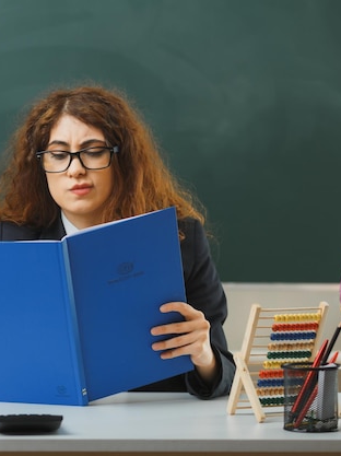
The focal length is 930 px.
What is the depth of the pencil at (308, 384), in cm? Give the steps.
Edges: (328, 346), (292, 424)
Real span across the line of sight: about 14.0 cm
Span in the image = sqrt((328 - 292)^2 + (424 - 346)^2) = 86 px
Depth = focal length * real span / span in the image = 930 * 14.0 / 86 = 151.4 cm
